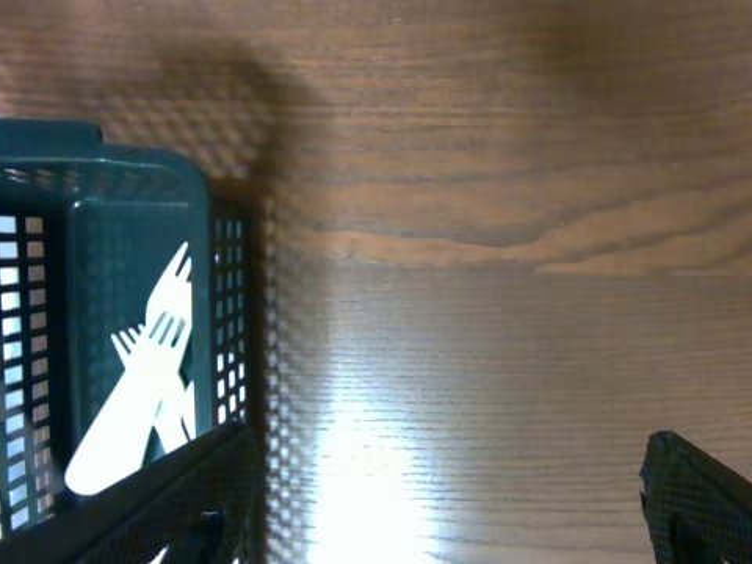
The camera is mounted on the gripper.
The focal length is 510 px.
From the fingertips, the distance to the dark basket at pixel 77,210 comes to 28.0 centimeters.
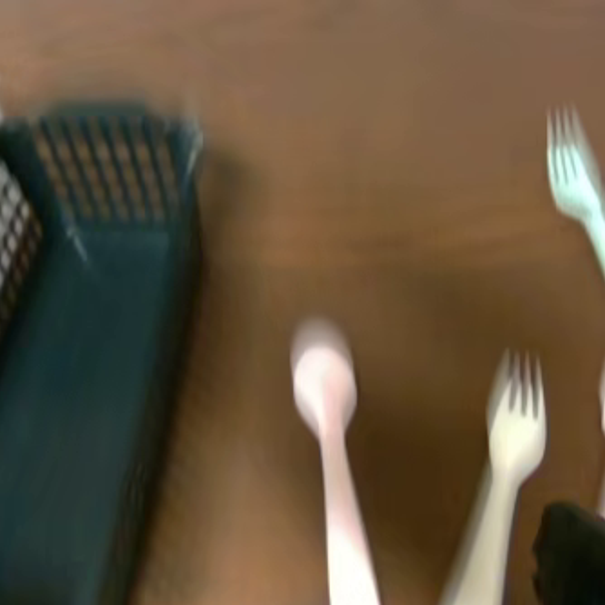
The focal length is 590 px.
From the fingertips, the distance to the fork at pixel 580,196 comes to 35.4 centimeters.
